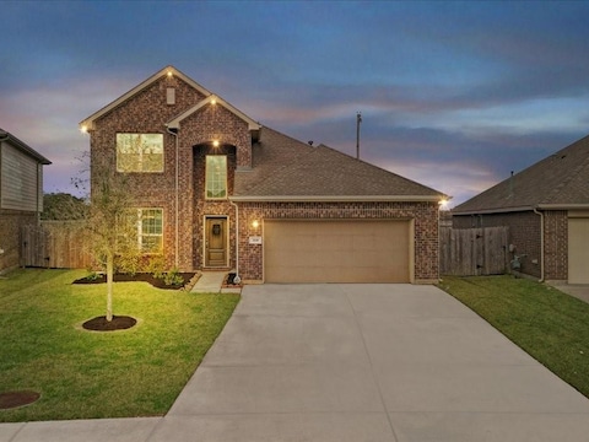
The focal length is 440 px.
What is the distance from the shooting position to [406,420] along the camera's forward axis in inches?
225

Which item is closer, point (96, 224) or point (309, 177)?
point (96, 224)

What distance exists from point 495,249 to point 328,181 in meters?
7.39

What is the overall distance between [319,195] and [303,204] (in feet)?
2.10

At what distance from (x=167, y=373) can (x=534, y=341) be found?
731cm

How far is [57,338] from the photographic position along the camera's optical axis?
8.89 m

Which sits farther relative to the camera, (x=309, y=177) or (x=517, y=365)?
(x=309, y=177)

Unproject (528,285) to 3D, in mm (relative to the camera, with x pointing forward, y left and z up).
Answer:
(15465, -7846, -2170)

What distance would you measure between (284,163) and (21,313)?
10867 mm

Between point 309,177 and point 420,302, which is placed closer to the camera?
point 420,302

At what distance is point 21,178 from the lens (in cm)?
1913

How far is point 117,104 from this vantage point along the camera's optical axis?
667 inches

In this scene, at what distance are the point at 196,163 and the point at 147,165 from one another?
193cm

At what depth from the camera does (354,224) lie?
15.6 meters

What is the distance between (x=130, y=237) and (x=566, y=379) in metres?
9.33

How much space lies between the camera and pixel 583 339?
32.1ft

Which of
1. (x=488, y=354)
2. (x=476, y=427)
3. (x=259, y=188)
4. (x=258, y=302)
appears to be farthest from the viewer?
(x=259, y=188)

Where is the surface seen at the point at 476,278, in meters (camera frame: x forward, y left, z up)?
(17.26, -6.87, -2.16)

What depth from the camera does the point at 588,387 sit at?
280 inches

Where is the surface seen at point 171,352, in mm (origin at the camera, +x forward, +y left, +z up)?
(8120, 2310, -2464)

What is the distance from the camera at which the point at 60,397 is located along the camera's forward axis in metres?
6.14

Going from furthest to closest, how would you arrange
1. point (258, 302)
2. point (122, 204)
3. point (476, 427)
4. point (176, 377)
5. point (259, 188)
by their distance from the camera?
point (259, 188) > point (258, 302) > point (122, 204) > point (176, 377) > point (476, 427)

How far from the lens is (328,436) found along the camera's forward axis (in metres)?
5.21
